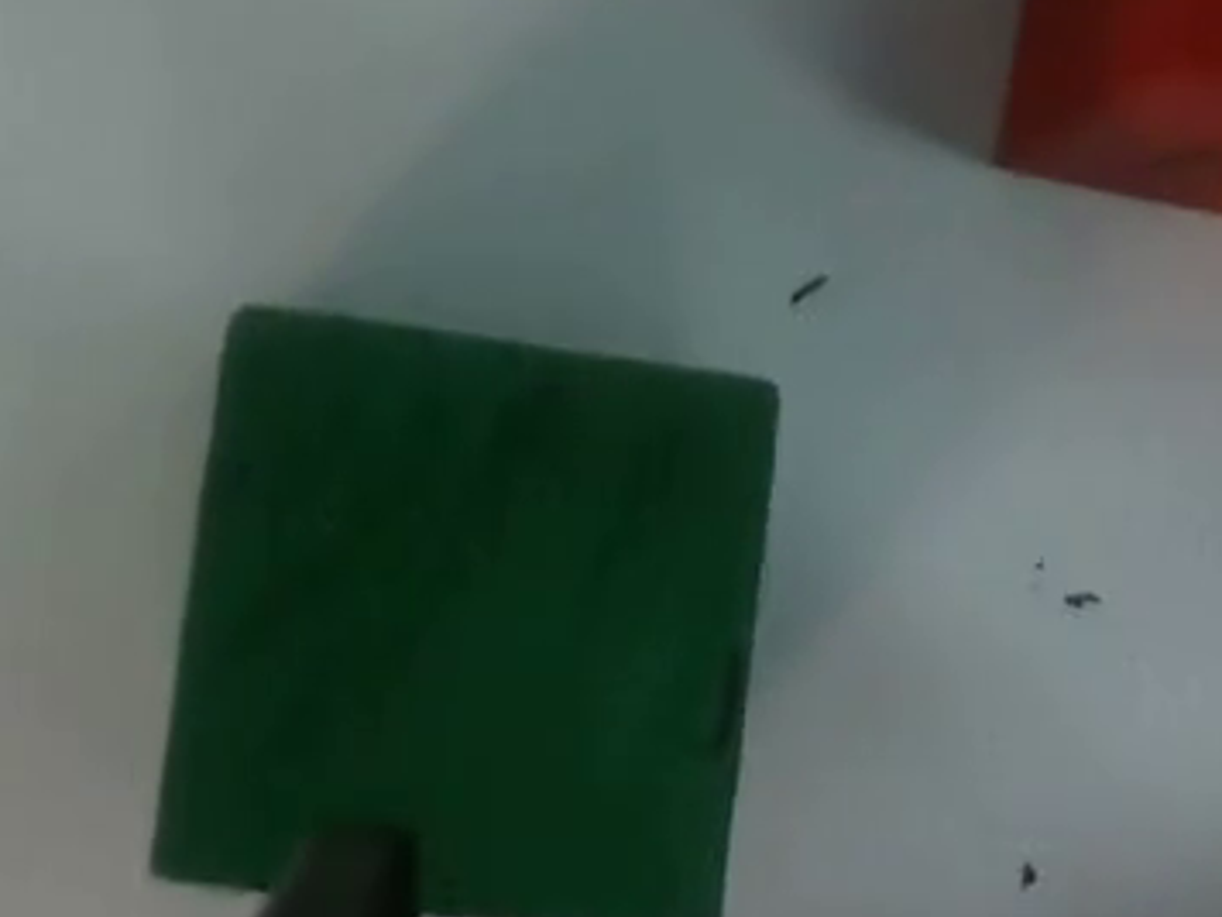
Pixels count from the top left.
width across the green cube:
0.048 metres
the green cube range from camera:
0.178 metres
